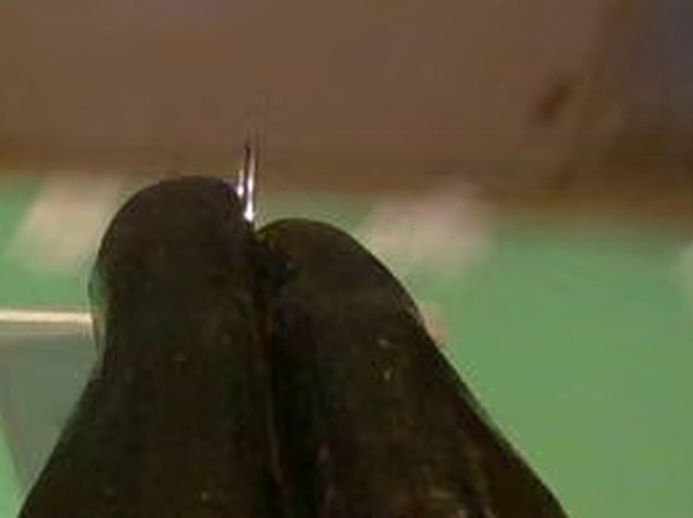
Of the surface at column 646, row 25 and the surface at column 43, row 479, is the latter farther from the camera?
(A) No (B) Yes
Answer: (A) No
Do you think the surface at column 67, row 211 or the surface at column 357, row 490 is closer to the camera?
(A) the surface at column 67, row 211 (B) the surface at column 357, row 490
Answer: (B) the surface at column 357, row 490
What's the depth to the surface at column 216, row 259?
(A) 0.153 meters (B) 0.079 meters
Answer: (B) 0.079 meters
Camera-to-surface at column 418, row 362 range?
(A) 0.070 meters (B) 0.044 meters
Answer: (A) 0.070 meters
What's the length of the vector from the surface at column 418, row 362 to the surface at column 646, row 25?
(A) 1.827 meters (B) 1.052 meters (C) 3.174 meters
Answer: (B) 1.052 meters
